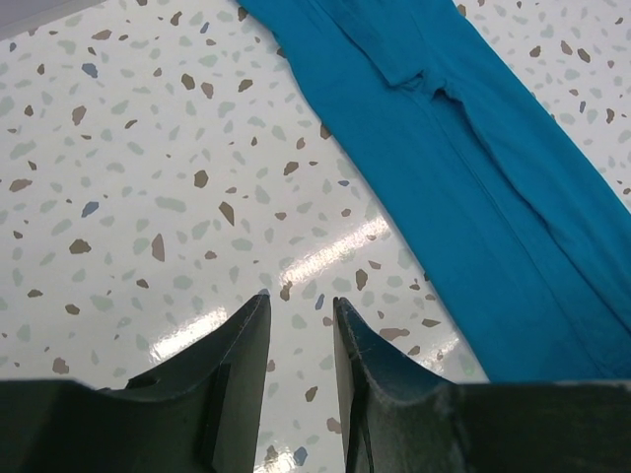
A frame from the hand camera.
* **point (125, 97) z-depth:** 40.2 cm.
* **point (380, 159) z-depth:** 40.5 cm.
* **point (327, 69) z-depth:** 42.0 cm.
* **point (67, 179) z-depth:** 37.8 cm.
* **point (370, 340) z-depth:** 9.8 cm.
